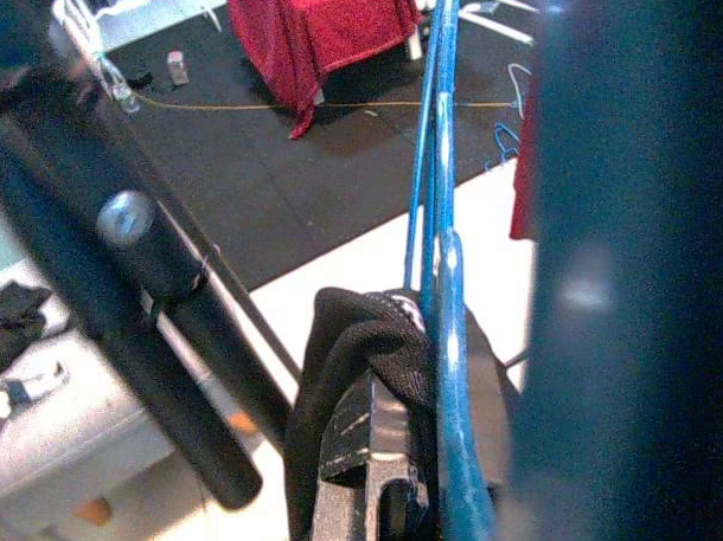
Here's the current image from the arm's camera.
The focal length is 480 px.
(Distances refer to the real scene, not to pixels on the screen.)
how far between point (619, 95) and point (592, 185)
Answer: 1.3 cm.
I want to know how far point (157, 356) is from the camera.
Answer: 14.0 cm.
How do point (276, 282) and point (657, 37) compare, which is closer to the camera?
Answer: Point (657, 37).
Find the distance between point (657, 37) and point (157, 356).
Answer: 13.7 cm.
